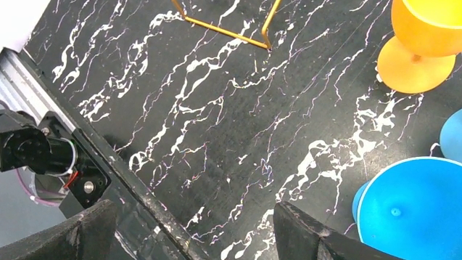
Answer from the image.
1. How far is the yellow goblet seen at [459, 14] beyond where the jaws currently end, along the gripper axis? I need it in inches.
7.3 in ahead.
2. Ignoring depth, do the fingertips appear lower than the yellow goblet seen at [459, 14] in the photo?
Yes.
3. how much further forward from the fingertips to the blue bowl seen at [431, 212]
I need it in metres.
0.058 m forward.
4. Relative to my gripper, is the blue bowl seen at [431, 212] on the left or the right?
That's right.
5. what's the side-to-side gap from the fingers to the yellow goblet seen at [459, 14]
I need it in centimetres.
22.2 cm to the right, roughly.
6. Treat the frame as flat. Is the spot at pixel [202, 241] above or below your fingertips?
In the frame, the spot at pixel [202, 241] is below the fingertips.
